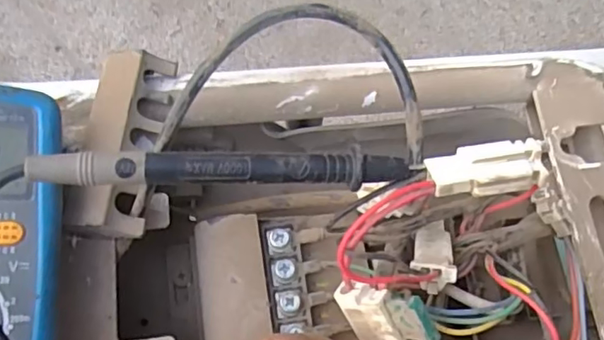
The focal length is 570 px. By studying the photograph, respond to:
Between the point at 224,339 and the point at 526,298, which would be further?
the point at 224,339

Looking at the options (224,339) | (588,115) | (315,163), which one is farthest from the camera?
(588,115)

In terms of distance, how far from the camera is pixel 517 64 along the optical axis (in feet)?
0.812

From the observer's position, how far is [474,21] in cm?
76.5

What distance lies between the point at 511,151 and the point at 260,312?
0.364 ft

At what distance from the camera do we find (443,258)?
7.99 inches

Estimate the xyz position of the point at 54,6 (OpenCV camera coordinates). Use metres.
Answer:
(-0.332, -0.219, 0.760)

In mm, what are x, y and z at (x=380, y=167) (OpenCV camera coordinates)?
(25, -1, 177)

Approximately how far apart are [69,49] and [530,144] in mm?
697

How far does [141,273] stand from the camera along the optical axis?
0.258m

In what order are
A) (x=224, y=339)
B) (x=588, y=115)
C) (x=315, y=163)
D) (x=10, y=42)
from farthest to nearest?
(x=10, y=42), (x=588, y=115), (x=224, y=339), (x=315, y=163)

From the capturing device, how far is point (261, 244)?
23.1cm

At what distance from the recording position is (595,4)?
2.542ft

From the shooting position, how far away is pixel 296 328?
0.742ft

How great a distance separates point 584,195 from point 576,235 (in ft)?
0.059

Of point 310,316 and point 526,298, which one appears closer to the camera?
point 526,298

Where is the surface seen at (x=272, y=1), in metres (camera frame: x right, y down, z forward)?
(-0.040, -0.229, 0.766)

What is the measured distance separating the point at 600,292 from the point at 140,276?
194mm

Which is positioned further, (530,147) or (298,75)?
(298,75)

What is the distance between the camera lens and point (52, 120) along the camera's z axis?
192 millimetres

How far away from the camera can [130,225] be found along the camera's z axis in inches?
7.84

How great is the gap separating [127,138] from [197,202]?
6.5 centimetres

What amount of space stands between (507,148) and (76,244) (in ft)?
0.508
